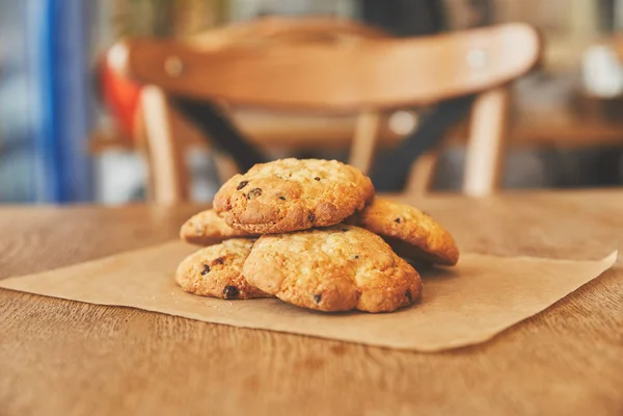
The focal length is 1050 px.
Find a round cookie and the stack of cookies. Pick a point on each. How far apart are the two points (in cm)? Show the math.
Round cookie: pixel (332, 270), depth ≈ 48.0 cm
Stack of cookies: pixel (310, 240), depth ≈ 49.3 cm
Difference in the image plane ≈ 1.7 cm
Depth difference = 49.3 − 48.0 = 1.3 cm
Distance = √(difference in the image plane² + depth difference²) = √(1.7² + 1.3²) = 2.1 cm
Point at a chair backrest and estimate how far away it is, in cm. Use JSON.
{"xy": [352, 77], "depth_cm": 93.7}
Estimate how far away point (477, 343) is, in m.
0.452
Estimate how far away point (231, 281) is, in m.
0.497
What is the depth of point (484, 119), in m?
0.860
